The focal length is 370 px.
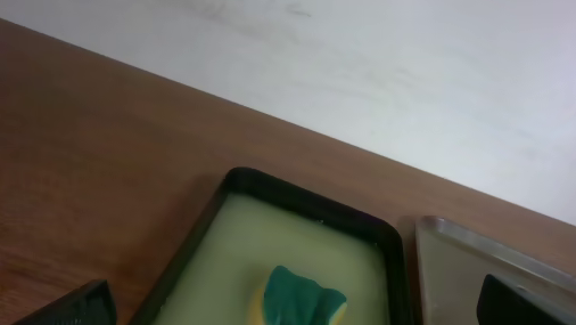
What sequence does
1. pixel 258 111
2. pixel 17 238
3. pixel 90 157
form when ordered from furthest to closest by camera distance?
1. pixel 258 111
2. pixel 90 157
3. pixel 17 238

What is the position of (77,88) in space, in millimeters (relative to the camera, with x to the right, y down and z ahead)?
(-283, -100, 507)

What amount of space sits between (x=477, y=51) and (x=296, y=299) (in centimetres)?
48.5

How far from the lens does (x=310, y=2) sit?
0.56 meters

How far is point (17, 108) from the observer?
1.385 ft

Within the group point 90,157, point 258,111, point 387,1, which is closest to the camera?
point 90,157

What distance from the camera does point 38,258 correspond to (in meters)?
0.27

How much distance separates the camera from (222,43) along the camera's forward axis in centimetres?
60.0

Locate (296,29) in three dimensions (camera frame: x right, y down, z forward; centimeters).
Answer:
(1.4, -20.7, 57.7)

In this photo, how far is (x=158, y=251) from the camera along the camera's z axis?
310 millimetres

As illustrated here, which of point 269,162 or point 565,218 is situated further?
point 565,218

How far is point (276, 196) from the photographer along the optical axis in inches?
15.71

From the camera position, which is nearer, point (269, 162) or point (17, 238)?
point (17, 238)

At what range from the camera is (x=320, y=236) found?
1.273ft

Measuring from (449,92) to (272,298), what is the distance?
47.0 cm

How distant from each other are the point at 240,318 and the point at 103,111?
33.6 cm

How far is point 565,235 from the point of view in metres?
0.61

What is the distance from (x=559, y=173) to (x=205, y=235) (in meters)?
0.62

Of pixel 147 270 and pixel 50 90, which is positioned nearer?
pixel 147 270

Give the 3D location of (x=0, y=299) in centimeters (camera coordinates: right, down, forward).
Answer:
(-18.0, 8.6, 23.5)

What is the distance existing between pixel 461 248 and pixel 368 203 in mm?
135

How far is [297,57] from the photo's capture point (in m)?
0.59

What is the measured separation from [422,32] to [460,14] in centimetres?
5.8
